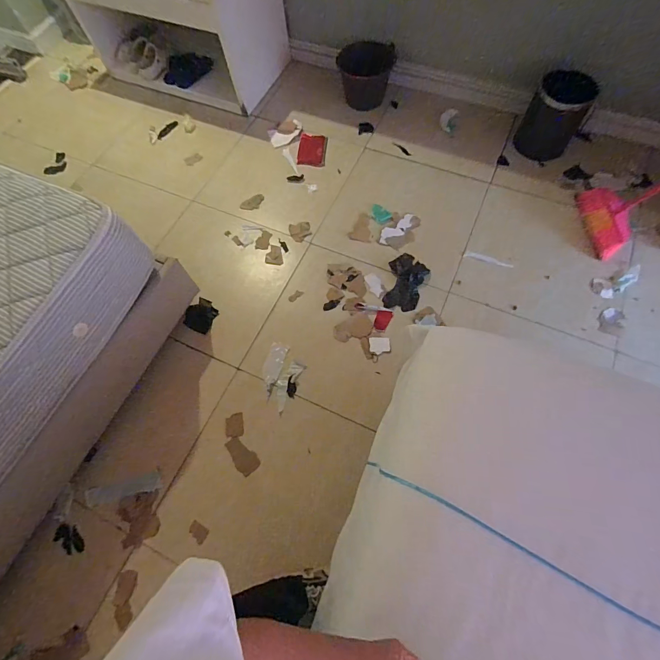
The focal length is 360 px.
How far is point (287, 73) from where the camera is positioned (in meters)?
1.303

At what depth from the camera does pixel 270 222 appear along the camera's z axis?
1265 mm

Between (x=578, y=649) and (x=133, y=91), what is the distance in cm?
194.2

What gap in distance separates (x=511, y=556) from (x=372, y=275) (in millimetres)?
866

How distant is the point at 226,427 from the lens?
104.6cm

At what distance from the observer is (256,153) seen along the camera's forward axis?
4.342ft

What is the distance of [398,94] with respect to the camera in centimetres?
126.6

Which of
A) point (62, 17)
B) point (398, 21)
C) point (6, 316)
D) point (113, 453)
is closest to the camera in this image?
point (6, 316)

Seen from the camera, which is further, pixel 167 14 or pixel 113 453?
pixel 167 14

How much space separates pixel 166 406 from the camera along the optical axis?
40.64 inches

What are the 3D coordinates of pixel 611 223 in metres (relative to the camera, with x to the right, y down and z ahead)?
(0.801, -0.303, 1.013)

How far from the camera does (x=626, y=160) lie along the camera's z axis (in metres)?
1.008

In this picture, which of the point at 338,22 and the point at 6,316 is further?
the point at 338,22

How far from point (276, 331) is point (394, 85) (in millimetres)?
962

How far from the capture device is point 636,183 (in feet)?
3.247

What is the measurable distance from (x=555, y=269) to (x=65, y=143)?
173.7 centimetres

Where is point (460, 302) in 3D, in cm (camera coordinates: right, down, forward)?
(42.1, -9.0, 114.6)

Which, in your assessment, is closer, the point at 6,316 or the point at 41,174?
the point at 6,316

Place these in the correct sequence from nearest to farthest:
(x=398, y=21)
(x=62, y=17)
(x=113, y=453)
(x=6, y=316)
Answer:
(x=6, y=316)
(x=113, y=453)
(x=398, y=21)
(x=62, y=17)

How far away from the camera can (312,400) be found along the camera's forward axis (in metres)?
1.079

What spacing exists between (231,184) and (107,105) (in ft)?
1.867

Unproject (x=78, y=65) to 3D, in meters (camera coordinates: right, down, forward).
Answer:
(-0.962, -1.012, 1.360)

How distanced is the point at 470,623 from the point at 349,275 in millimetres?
935
